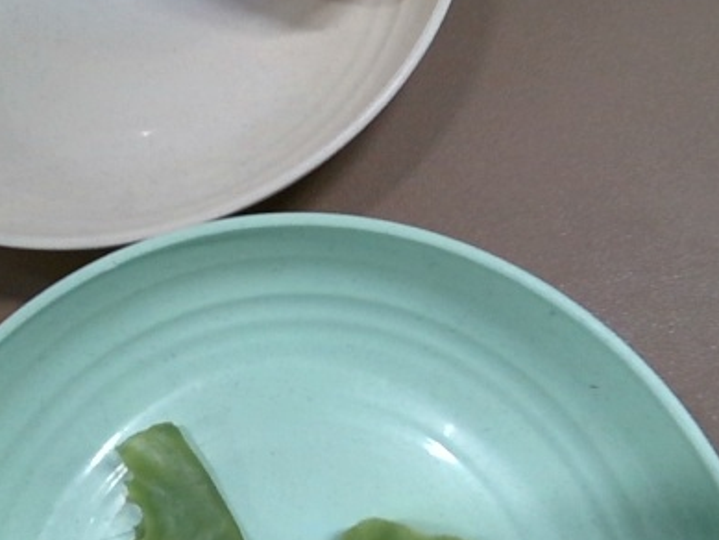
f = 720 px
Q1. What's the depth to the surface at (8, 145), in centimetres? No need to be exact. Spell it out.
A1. nineteen centimetres

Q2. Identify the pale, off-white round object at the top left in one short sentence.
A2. It is a shallow plate or bowl with a raised rim.

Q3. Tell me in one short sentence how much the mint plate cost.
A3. I can't tell the mint plate's price from a photo.

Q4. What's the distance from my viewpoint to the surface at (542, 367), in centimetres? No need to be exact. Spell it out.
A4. sixteen centimetres

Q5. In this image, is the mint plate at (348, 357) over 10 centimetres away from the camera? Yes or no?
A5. yes

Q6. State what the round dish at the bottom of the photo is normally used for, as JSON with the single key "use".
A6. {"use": "holding or serving food"}

